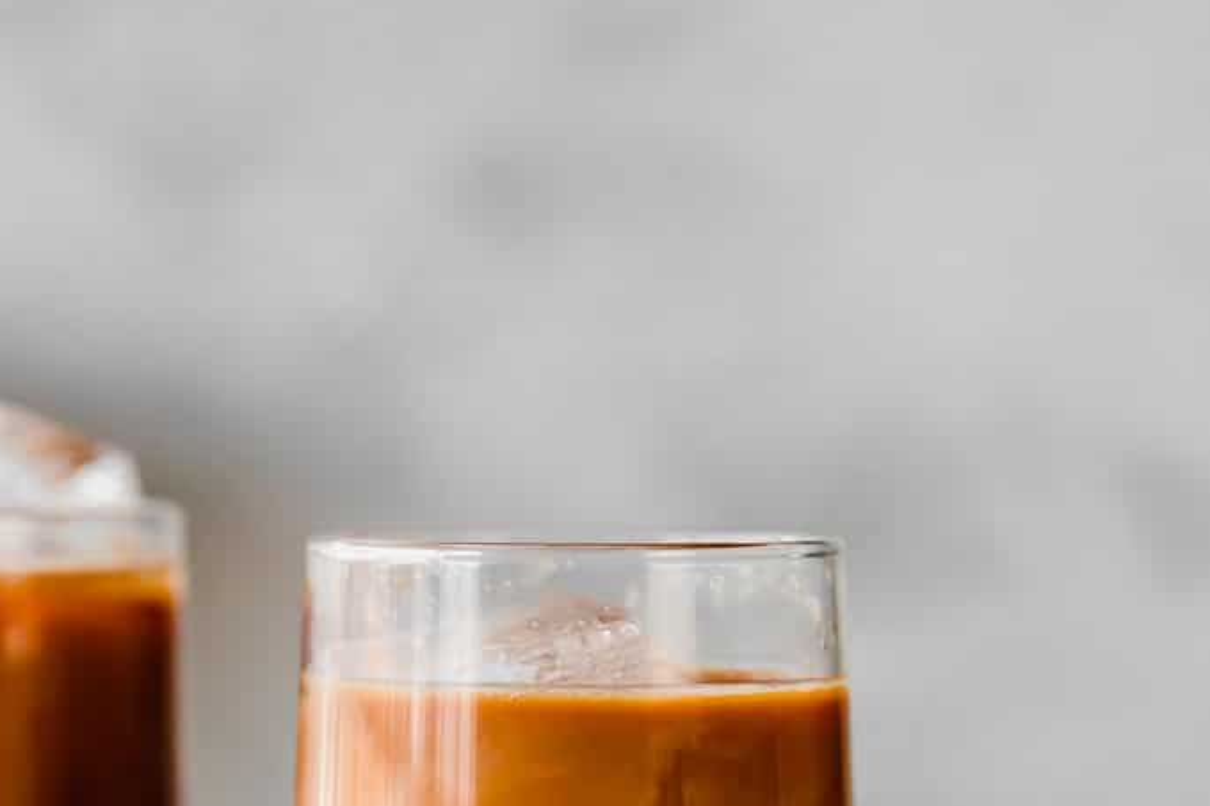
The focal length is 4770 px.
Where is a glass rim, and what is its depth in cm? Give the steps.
Pixel: (566, 545)
Edge pixels: (310, 548), (842, 545)
Apparent span = sqrt((842 - 310)^2 + (548 - 545)^2) = 532 px
True span ≈ 6.2 cm
Distance = focal length * true span / apparent span = 4770 * 6.2 / 532 = 55.6 cm
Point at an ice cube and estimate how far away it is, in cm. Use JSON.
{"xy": [9, 463], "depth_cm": 63.9}
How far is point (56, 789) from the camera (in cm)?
60.6
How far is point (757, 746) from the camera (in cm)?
55.0
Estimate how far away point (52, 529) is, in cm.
60.7
